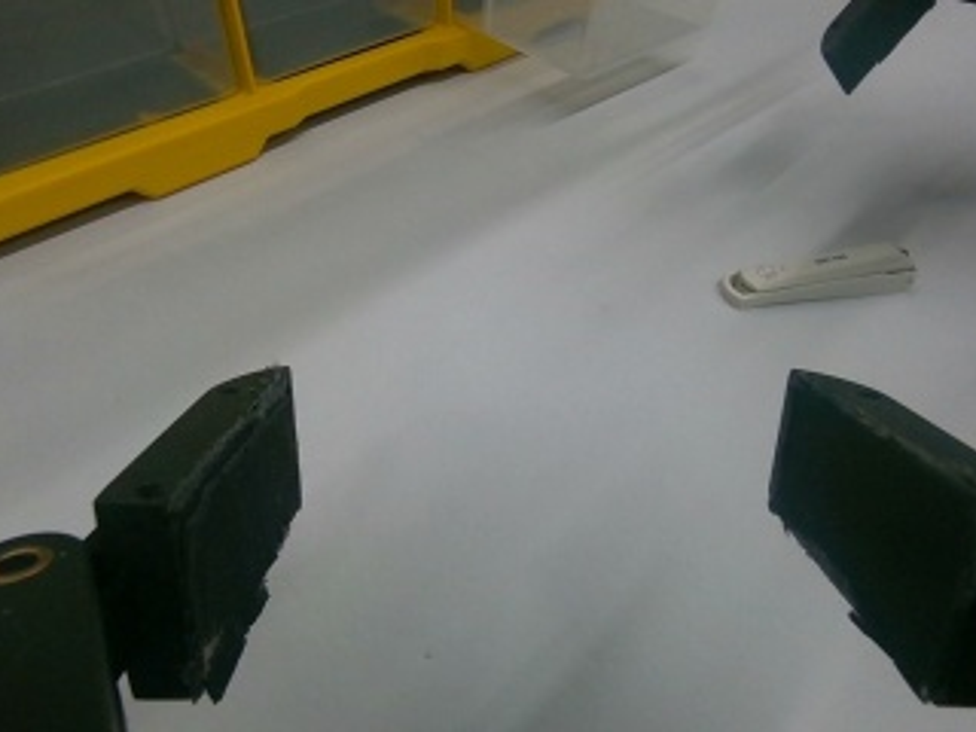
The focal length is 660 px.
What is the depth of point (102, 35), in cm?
25.3
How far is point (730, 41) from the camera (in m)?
0.415
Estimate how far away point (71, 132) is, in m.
0.260
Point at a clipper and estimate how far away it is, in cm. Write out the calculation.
Pixel: (818, 276)
Edge pixels: (721, 288), (912, 265)
Size in pixels = √((912 - 721)² + (288 - 265)²) = 192 px
Physical size ≈ 7.2 cm
Depth = focal length · physical size / size in pixels = 660 · 7.2 / 192 = 24.8 cm
